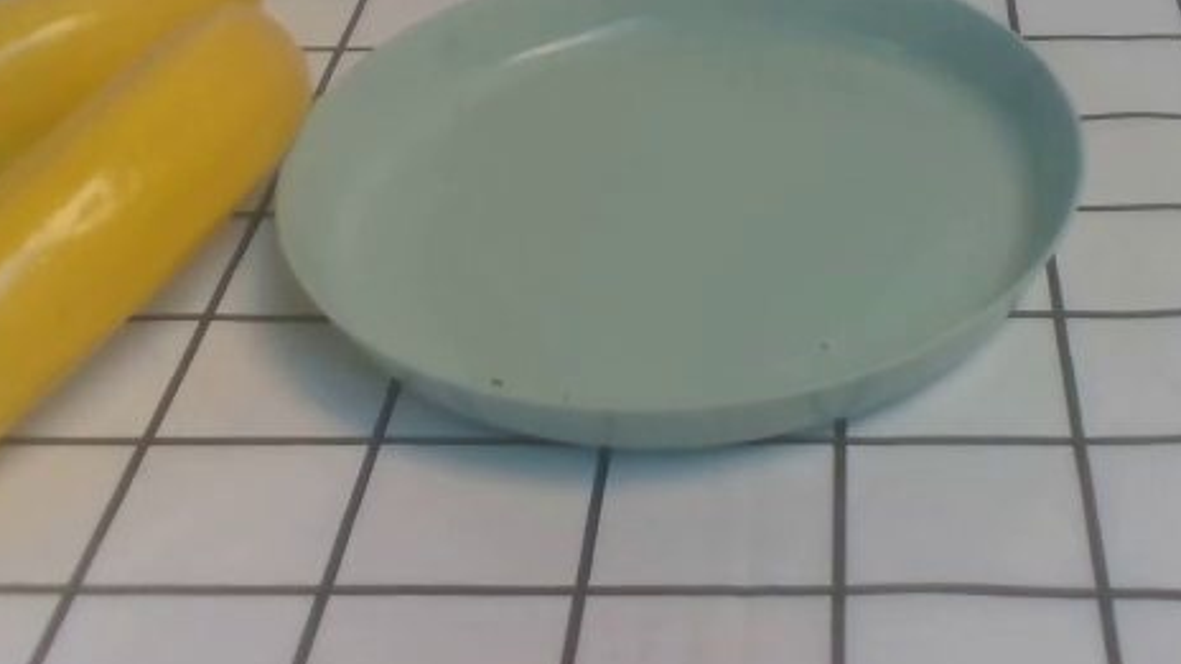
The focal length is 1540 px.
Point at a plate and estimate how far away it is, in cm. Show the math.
Pixel: (668, 199)
Edges: (278, 200), (1075, 200)
Size in the image = 1075 − 278 = 797 px
Physical size ≈ 18.8 cm
Depth = focal length × physical size / size in the image = 1540 × 18.8 / 797 = 36.3 cm
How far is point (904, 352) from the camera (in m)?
0.321
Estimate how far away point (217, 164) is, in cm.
35.8
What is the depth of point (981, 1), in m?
0.467
